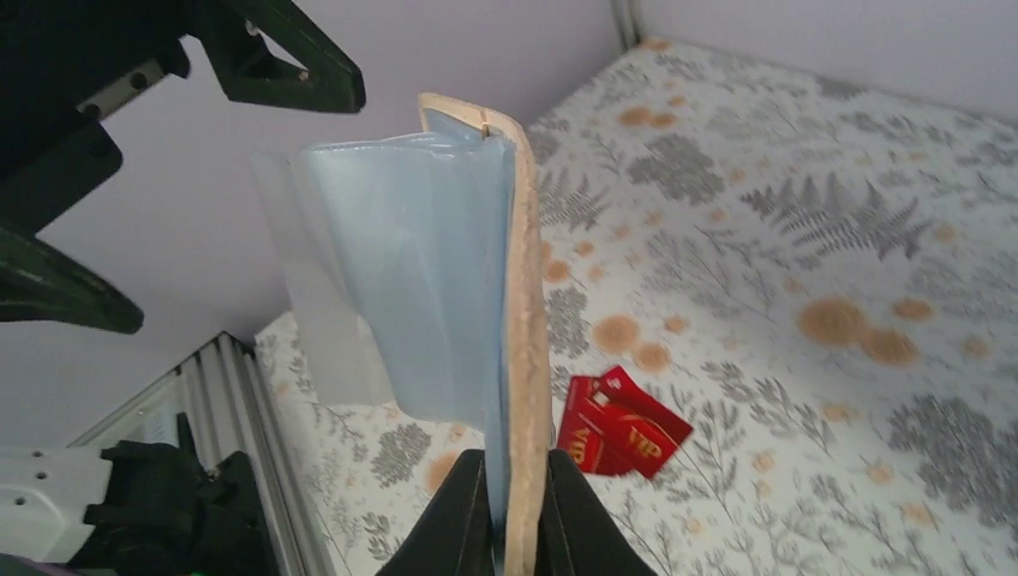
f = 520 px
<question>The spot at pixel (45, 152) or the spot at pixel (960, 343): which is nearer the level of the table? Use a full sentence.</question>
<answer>Of the spot at pixel (45, 152) and the spot at pixel (960, 343), the spot at pixel (960, 343) is lower.</answer>
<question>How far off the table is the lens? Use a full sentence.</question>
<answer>The lens's height over the table is 40 cm.</answer>
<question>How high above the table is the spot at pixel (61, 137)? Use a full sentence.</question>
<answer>Measured up from the table, the spot at pixel (61, 137) is at 36 cm.</answer>
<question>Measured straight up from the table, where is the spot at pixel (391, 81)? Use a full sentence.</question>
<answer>The spot at pixel (391, 81) is 15 cm above the table.</answer>
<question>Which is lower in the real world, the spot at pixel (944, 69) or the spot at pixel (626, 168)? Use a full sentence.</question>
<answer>The one that's lower is the spot at pixel (626, 168).</answer>
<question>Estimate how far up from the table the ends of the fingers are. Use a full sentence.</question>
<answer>The tool tip's height over the table is 31 cm.</answer>
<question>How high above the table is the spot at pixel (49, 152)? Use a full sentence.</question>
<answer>Measured up from the table, the spot at pixel (49, 152) is at 36 cm.</answer>
